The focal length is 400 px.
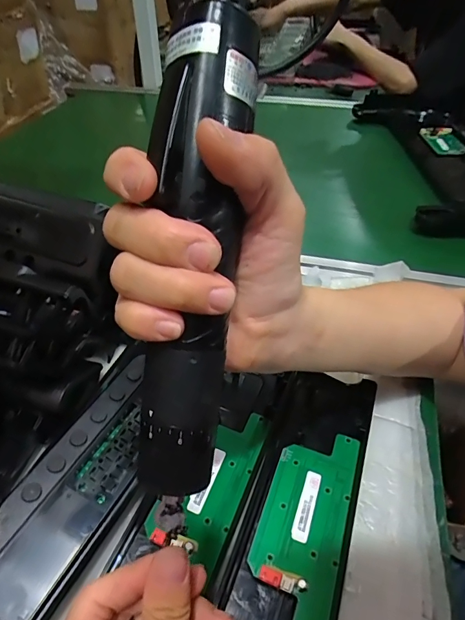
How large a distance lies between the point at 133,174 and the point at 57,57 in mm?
2090

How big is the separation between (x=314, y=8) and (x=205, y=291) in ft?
5.236

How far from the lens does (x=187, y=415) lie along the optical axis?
0.161m

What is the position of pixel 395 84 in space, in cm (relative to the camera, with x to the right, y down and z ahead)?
(40.4, -55.8, 102.4)

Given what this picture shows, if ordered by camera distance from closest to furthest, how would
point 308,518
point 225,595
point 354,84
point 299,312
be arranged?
point 299,312, point 225,595, point 308,518, point 354,84

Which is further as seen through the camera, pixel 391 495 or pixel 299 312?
pixel 391 495

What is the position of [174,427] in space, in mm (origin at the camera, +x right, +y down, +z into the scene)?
(-24, 48, 159)

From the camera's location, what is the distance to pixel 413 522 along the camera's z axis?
0.278 m

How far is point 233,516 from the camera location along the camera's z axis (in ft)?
0.875

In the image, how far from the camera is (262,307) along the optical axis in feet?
0.590

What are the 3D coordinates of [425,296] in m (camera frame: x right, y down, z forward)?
(0.150, -0.010, 0.315)

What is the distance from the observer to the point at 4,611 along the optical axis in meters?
0.203

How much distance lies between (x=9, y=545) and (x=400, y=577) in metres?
0.245

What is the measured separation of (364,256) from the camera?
0.605 meters

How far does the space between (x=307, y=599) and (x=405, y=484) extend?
0.377 feet

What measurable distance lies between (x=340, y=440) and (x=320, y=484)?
0.041m

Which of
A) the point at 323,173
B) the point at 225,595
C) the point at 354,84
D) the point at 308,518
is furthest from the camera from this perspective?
the point at 354,84

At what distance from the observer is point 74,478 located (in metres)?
0.259

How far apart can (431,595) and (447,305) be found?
20.0cm

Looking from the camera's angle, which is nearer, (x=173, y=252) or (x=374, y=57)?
(x=173, y=252)

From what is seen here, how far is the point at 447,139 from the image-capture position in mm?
751

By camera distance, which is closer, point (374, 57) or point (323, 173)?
point (323, 173)

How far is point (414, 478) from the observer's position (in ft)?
0.989
